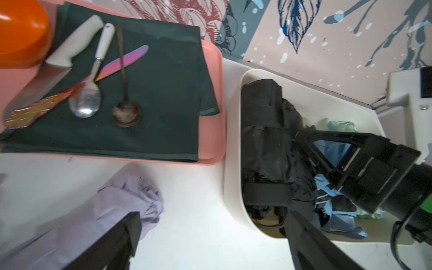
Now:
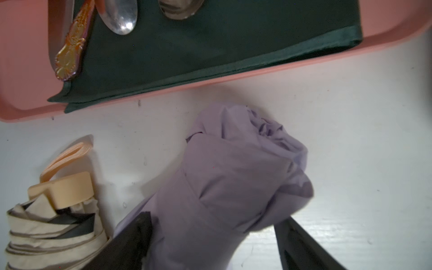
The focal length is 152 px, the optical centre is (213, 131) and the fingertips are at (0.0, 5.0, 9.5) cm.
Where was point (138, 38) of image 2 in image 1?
[89, 122]
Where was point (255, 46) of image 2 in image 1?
[155, 149]
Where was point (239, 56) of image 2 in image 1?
[146, 151]
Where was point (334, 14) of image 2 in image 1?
[190, 147]
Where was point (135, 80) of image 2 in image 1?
[74, 145]
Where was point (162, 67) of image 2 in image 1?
[98, 143]
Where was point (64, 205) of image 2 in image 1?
out of view
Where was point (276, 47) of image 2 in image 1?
[164, 152]
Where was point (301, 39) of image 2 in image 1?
[175, 152]
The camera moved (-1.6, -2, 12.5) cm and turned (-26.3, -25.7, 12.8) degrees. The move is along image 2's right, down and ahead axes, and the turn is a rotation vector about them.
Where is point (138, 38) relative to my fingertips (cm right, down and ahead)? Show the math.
In image 1: (89, 122)
Lens distortion: small, but non-square pixels can throw off triangulation
Depth ~ 13.0 cm
Right of the camera ~ -6.4 cm
Down from the camera ~ -7.5 cm
Offset = (right, down, depth) - fingertips = (-6.4, -7.5, 13.0) - (0.0, 5.0, 9.5) = (-6.4, -12.5, 3.5) cm
Between the fingers? no
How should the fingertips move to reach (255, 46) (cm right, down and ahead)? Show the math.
In image 1: (155, 149)
Lens distortion: small, but non-square pixels can throw off triangulation
Depth ~ 11.2 cm
Right of the camera ~ 3.1 cm
Down from the camera ~ -5.9 cm
Offset = (right, down, depth) - fingertips = (3.1, -5.9, 11.2) - (0.0, 5.0, 9.5) = (3.1, -10.9, 1.7) cm
Between the fingers? no
